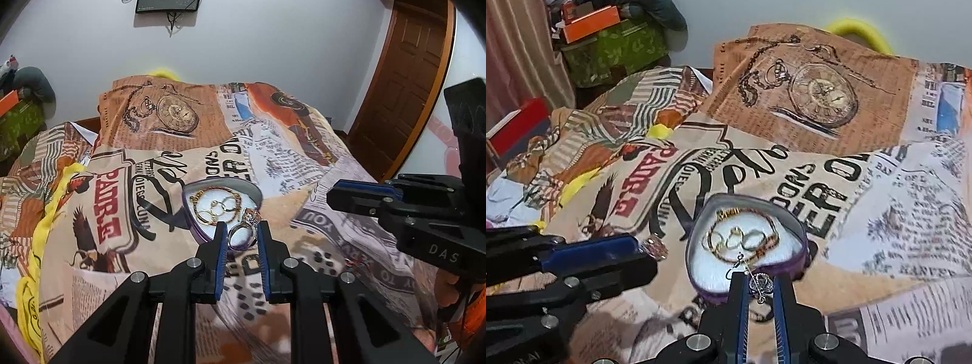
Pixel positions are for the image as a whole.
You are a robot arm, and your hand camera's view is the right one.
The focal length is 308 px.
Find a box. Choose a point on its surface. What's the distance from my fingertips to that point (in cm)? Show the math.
Where the fingertips would meet: at (756, 291), depth ≈ 12.9 cm
Box: at (698, 277), depth ≈ 23.6 cm
Forward = object depth - fingertip depth = 23.6 - 12.9 = 10.7 cm
Right of the fingertips ≈ -4.5 cm
Down from the fingertips ≈ 1.9 cm
Total distance = sqrt(forward^2 + right^2 + down^2) = sqrt(10.7^2 + (-4.5)^2 + 1.9^2) = 11.8 cm
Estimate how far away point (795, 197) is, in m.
0.307
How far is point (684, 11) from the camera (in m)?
1.373
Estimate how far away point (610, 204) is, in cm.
32.6
